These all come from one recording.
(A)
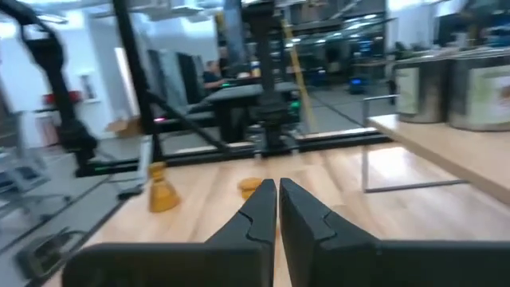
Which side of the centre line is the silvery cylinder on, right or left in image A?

Right

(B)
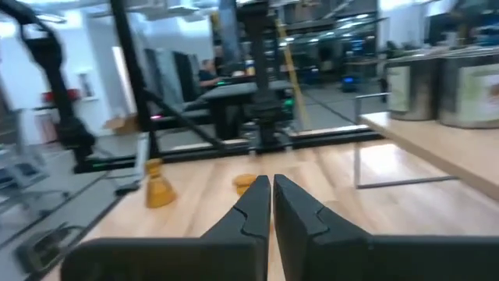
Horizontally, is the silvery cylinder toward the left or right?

Right

